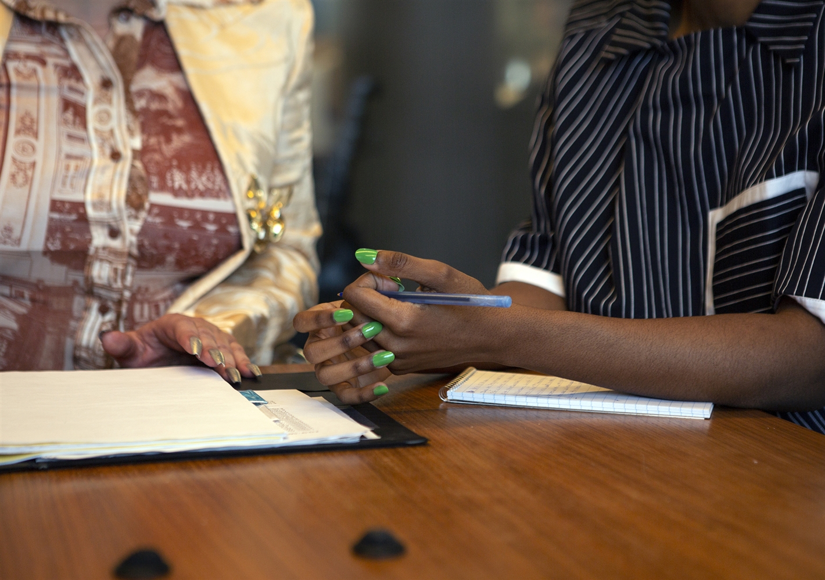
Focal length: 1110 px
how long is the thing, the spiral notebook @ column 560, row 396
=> Around 8.1 inches
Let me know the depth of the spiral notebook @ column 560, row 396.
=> Around 33.5 inches
